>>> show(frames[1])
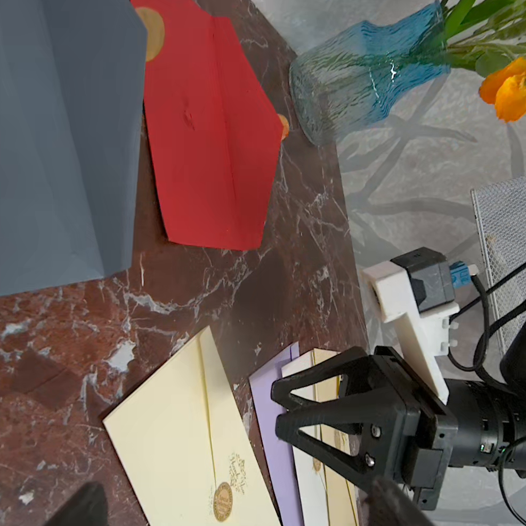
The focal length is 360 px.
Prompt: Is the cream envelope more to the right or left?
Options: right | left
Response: left

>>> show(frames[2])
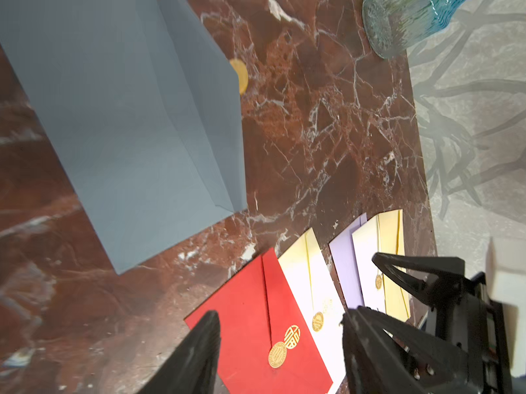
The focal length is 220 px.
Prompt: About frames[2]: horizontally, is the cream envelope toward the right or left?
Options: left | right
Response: right

